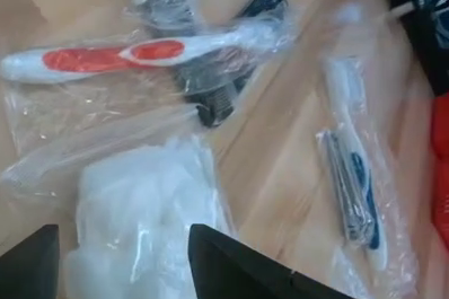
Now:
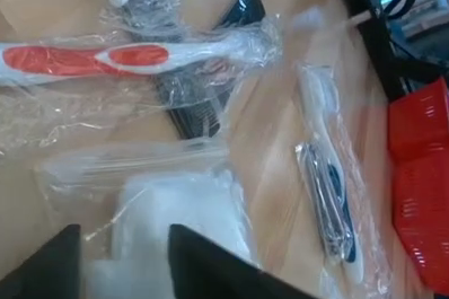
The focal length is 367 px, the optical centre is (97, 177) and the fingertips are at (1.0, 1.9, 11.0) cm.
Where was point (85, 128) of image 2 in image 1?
[111, 115]
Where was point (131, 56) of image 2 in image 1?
[150, 51]
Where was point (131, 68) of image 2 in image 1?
[150, 61]
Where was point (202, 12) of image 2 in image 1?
[220, 6]
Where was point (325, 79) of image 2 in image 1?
[350, 69]
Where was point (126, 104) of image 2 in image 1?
[147, 93]
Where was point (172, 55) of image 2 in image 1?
[187, 48]
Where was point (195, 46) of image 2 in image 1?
[210, 38]
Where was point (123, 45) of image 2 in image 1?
[143, 42]
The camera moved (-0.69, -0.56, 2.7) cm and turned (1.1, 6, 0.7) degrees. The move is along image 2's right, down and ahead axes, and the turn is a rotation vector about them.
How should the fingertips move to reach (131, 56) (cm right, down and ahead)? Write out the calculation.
Same point in image 1: (150, 51)
Lens distortion: small
Corrected for the turn = (150, 51) rotated by (-1.1, -6, -0.7) degrees = (110, 60)
Parallax in x = 110 - 131 = -21 px
Pixels from centre = 110 - 97 = 13 px
Depth = (focal length * move right - pixels from centre * move ahead) / parallax = (367 * (-0.69) - 13 * 2.7) / (-21) = (-253.23 - 35.1) / (-21) = -288.33 / (-21) = 13.7 cm
Right of the camera = (x - centre x) * depth / focal length = (131 - 97) * 13.7 / 367 = 1.3 cm
Down from the camera = (y - centre y) * depth / focal length = (56 - 177) * 13.7 / 367 = -4.5 cm
Offset = (right, down, depth) - fingertips = (1.3, -4.5, 13.7) - (1.0, 1.9, 11.0) = (0.3, -6.4, 2.7) cm
Between the fingers? no
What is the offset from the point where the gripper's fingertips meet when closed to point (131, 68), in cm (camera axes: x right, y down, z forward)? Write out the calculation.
Same point in image 1: (150, 61)
Lens distortion: small
Corrected for the turn = (150, 61) rotated by (-1.1, -6, -0.7) degrees = (110, 69)
Parallax in x = 110 - 131 = -21 px
Pixels from centre = 110 - 97 = 13 px
Depth = (focal length * move right - pixels from centre * move ahead) / parallax = (367 * (-0.69) - 13 * 2.7) / (-21) = (-253.23 - 35.1) / (-21) = -288.33 / (-21) = 13.7 cm
Right of the camera = (x - centre x) * depth / focal length = (131 - 97) * 13.7 / 367 = 1.3 cm
Down from the camera = (y - centre y) * depth / focal length = (68 - 177) * 13.7 / 367 = -4.1 cm
Offset = (right, down, depth) - fingertips = (1.3, -4.1, 13.7) - (1.0, 1.9, 11.0) = (0.3, -6.0, 2.7) cm
Between the fingers? no
